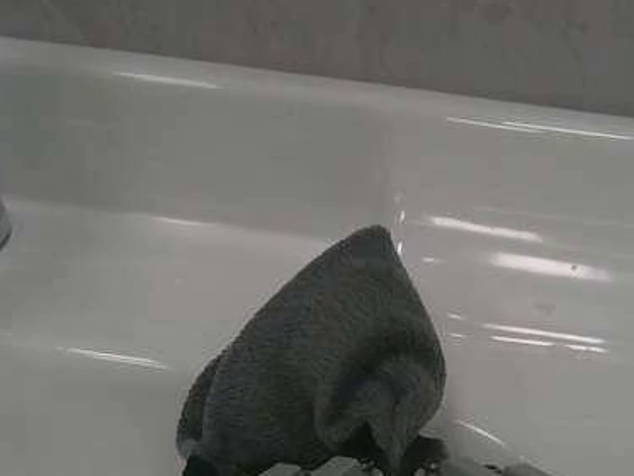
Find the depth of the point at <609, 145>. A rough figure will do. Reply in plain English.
Roughly 278 mm.
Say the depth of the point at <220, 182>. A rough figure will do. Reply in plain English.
It's roughly 301 mm from the lens.
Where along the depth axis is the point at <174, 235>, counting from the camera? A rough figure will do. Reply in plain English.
Roughly 303 mm.
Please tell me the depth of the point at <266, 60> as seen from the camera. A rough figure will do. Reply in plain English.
Depth: 298 mm.
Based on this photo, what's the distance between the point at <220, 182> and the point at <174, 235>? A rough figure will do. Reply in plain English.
It comes to 32 mm.
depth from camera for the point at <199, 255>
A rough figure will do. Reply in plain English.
295 mm, roughly.
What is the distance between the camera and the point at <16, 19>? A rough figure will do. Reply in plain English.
Somewhere near 301 mm.
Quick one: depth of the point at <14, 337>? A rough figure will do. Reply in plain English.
248 mm, roughly.
